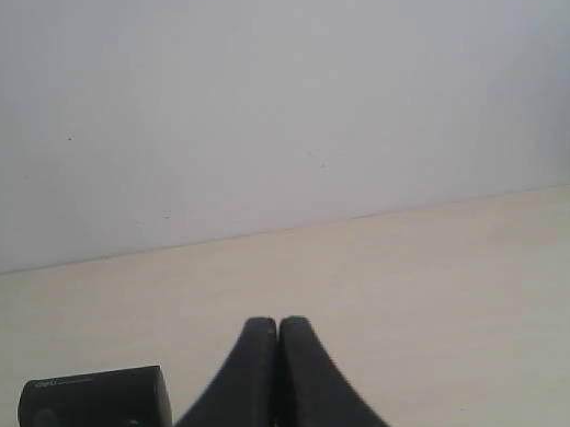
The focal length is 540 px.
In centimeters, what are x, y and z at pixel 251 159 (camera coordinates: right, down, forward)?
(-4.1, -6.6, 65.4)

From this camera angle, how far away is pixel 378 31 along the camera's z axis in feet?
1.99

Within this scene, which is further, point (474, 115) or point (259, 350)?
point (474, 115)

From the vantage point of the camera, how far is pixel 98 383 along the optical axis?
35.1 centimetres

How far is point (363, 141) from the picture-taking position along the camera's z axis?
65.8 cm

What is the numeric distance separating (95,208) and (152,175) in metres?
0.08

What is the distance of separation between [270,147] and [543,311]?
1.111 feet

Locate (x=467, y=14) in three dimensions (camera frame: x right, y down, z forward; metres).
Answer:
(0.203, -0.222, 0.608)

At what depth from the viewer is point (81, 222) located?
66.7cm

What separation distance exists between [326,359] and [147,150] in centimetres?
57.5

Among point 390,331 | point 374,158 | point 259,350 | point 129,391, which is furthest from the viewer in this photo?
point 374,158

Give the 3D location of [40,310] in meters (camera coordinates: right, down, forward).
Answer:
(-0.273, 0.108, 0.602)

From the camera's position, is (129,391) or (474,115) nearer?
(129,391)

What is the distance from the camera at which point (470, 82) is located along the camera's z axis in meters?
0.64

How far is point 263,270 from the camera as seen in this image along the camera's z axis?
0.61 m

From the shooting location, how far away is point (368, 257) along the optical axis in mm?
608

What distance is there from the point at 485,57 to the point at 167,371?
1.598ft

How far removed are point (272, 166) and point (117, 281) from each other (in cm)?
23.0

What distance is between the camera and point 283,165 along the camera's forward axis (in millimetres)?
661

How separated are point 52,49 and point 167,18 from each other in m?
0.13

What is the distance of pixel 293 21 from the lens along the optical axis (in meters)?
0.59

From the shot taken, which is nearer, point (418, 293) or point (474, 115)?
point (418, 293)

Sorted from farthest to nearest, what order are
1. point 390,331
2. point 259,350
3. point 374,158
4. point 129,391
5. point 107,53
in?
point 374,158, point 107,53, point 390,331, point 129,391, point 259,350
